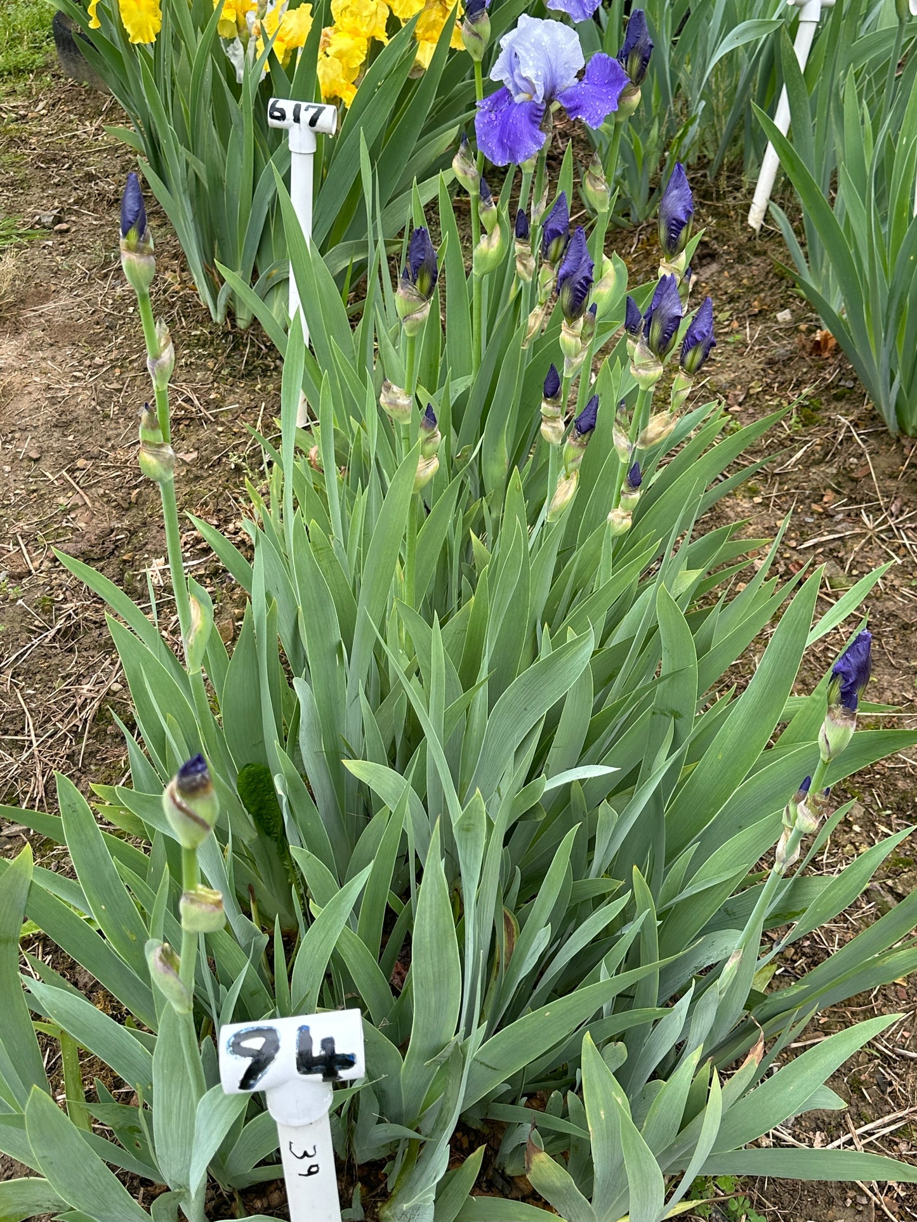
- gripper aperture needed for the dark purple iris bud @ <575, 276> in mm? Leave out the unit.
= 25
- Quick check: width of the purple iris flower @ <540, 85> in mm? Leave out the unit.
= 109
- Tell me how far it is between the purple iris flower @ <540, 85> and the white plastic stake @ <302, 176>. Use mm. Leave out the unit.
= 428
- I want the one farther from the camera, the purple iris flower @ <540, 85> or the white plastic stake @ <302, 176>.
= white plastic stake
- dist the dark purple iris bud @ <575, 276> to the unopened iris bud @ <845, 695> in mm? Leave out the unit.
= 402
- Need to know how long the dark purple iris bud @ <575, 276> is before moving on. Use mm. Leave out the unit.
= 73
